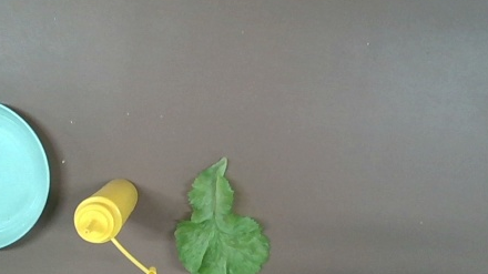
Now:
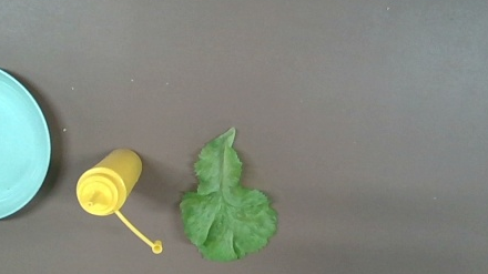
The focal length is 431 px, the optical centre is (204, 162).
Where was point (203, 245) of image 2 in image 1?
[197, 272]
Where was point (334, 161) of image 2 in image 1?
[322, 188]
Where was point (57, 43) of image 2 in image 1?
[56, 80]
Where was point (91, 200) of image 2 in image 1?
[88, 227]
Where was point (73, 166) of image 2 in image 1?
[71, 197]
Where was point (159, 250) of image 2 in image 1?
out of view
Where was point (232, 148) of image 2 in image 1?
[224, 177]
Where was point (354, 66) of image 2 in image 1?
[338, 97]
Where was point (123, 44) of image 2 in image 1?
[119, 80]
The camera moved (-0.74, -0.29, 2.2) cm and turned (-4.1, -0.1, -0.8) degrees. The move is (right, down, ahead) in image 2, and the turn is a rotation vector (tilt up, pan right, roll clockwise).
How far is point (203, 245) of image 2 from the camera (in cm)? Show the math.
In image 1: (197, 272)
Lens distortion: small
Corrected for the turn = (197, 272) rotated by (4.1, 0.1, 0.8) degrees = (197, 240)
Parallax in x = 197 - 203 = -6 px, too small to triangulate
Estimated depth ≈ 55.6 cm
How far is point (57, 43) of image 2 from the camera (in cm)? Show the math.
In image 1: (56, 80)
Lens distortion: small
Corrected for the turn = (56, 80) rotated by (4.1, 0.1, 0.8) degrees = (56, 46)
Parallax in y = 46 - 43 = 3 px, too small to triangulate
Estimated depth ≈ 51.9 cm
